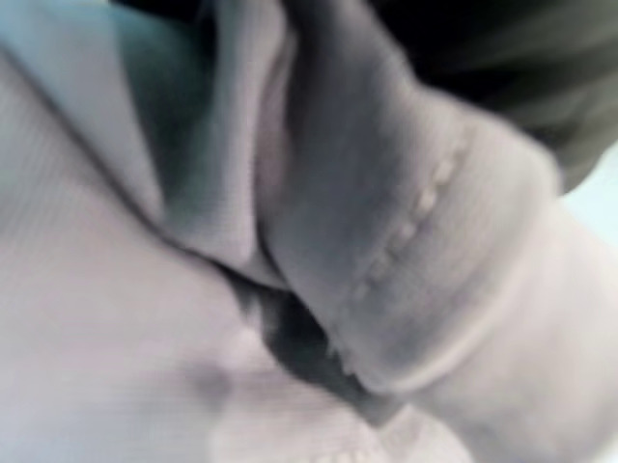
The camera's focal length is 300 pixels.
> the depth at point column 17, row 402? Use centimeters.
4.7cm
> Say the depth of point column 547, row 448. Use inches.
2.5in
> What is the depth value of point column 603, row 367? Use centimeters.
6.2cm
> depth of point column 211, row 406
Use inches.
2.6in
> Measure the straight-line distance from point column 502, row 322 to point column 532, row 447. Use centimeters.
3.2cm
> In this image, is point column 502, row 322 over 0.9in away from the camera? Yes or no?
yes
